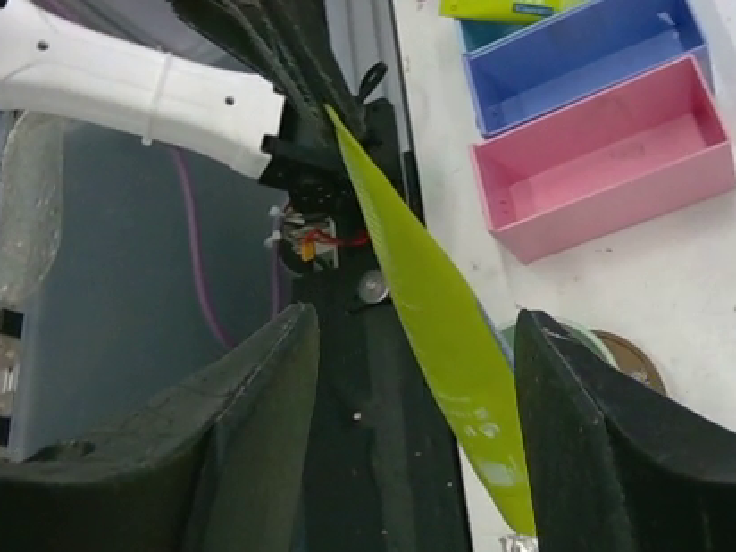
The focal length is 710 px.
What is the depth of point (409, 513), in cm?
51.9
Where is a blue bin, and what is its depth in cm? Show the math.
Location: (606, 41)
Edges: (470, 80), (695, 22)
Apparent size = √((695 − 470)² + (80 − 22)²) = 232 px
Actual size ≈ 16.9 cm
Distance from the camera = focal length × actual size / apparent size = 710 × 16.9 / 232 = 51.7 cm
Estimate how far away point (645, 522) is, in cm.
6.2
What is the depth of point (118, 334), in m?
0.716
